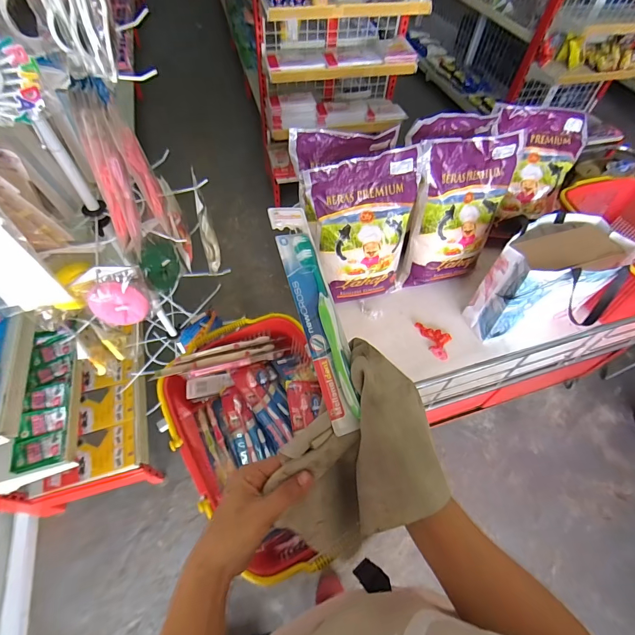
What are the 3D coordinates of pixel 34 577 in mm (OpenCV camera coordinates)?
(-910, 836, 1172)

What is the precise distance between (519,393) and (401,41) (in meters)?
1.832

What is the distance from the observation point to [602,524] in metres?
1.296

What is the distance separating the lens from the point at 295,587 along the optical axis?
1.151 m

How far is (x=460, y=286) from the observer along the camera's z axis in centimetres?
114.3

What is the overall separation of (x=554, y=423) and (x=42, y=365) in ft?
6.205

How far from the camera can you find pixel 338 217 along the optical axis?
0.858m

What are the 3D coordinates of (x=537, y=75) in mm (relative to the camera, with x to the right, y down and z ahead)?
(1345, -1479, 2229)

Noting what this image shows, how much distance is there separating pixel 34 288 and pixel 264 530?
1.557 ft

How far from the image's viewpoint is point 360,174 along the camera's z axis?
81.5cm

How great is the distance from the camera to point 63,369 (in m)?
1.078

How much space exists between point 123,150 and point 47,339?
3.144 feet

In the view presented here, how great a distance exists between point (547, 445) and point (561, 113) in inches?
47.26

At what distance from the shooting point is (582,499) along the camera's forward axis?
4.371 feet

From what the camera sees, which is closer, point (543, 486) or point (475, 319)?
point (475, 319)

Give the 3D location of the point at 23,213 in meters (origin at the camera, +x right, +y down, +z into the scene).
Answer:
(-0.395, -0.140, 0.491)

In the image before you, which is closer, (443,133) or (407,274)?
(443,133)

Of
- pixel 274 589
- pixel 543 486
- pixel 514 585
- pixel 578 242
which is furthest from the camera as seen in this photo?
pixel 543 486

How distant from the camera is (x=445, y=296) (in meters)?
1.084

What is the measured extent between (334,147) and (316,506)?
2.664 ft

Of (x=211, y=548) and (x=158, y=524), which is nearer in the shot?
(x=211, y=548)

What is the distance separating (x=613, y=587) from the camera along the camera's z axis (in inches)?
47.48

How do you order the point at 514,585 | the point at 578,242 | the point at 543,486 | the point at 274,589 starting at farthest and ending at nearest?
the point at 543,486, the point at 274,589, the point at 578,242, the point at 514,585
